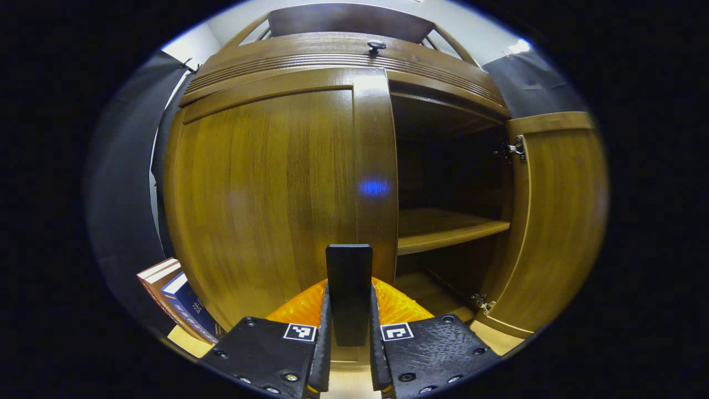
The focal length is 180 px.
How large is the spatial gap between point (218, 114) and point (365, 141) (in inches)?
6.66

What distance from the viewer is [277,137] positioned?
146 mm

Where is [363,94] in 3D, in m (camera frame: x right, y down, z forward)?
(0.011, -0.119, 0.146)

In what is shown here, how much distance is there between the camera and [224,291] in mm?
151

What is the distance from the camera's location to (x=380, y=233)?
0.16 metres

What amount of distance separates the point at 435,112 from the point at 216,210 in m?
0.33

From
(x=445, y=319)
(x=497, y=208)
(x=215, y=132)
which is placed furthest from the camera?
(x=497, y=208)

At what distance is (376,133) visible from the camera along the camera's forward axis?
0.15 meters

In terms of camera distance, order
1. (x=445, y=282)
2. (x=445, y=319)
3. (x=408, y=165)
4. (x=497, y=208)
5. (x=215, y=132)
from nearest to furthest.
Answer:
(x=445, y=319) < (x=215, y=132) < (x=497, y=208) < (x=445, y=282) < (x=408, y=165)

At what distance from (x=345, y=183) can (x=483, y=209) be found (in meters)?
0.32

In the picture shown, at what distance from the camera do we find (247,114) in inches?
5.44

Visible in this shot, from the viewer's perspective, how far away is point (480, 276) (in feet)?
0.94

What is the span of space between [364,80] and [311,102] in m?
0.06

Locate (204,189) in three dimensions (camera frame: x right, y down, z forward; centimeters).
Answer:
(-15.7, -1.3, 13.9)

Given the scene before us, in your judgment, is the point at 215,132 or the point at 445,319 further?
the point at 215,132

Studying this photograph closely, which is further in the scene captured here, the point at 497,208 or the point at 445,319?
the point at 497,208

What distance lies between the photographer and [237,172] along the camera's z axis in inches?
5.68

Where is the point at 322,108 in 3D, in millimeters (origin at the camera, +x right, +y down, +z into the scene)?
(-29, -101, 148)

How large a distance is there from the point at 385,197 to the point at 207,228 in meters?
0.19

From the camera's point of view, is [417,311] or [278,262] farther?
[278,262]

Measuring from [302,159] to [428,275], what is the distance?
58.9 centimetres

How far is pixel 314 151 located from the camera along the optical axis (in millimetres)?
152

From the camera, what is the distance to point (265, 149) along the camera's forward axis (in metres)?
0.15
